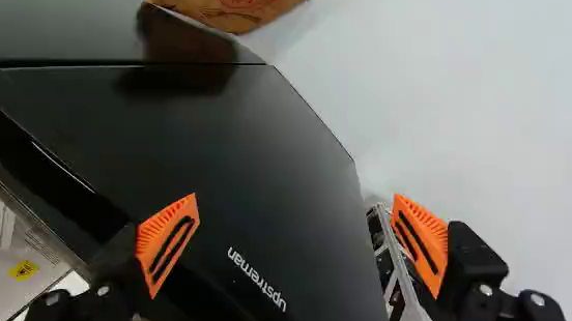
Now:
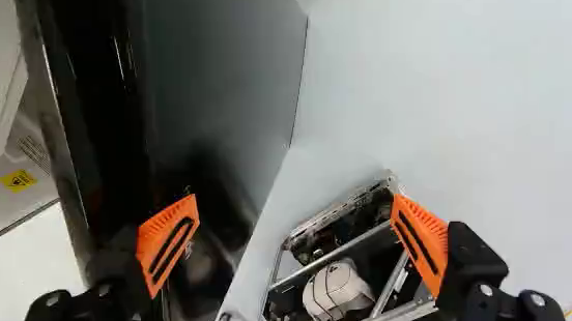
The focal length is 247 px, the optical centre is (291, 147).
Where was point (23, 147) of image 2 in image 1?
[27, 239]
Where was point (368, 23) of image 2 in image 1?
[330, 64]
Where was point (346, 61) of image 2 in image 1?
[318, 100]
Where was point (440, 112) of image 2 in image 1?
[416, 133]
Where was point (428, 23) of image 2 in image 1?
[385, 55]
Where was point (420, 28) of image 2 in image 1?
[379, 61]
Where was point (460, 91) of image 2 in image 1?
[431, 111]
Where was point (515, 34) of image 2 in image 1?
[471, 52]
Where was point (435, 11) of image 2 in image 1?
[390, 44]
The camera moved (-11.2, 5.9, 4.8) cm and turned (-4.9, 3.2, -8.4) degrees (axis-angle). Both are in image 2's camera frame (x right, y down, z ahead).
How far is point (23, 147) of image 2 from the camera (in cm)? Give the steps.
In image 1: (27, 239)
Lens distortion: too large to triangulate
Depth by eye ≈ 37.2 cm
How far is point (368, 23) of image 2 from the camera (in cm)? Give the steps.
In image 1: (330, 64)
Lens distortion: small
With the camera's turn undone = (330, 64) rotated by (4.9, -3.2, 8.4) degrees = (331, 46)
Parallax in x = 331 - 368 = -37 px
Pixels from centre = 331 - 291 = 40 px
Depth = (focal length · move right - pixels from centre · move ahead) / parallax = (247 · (-11.2) - 40 · 4.8) / (-37) = (-2766.4 - 192) / (-37) = -2958.4 / (-37) = 80.0 cm
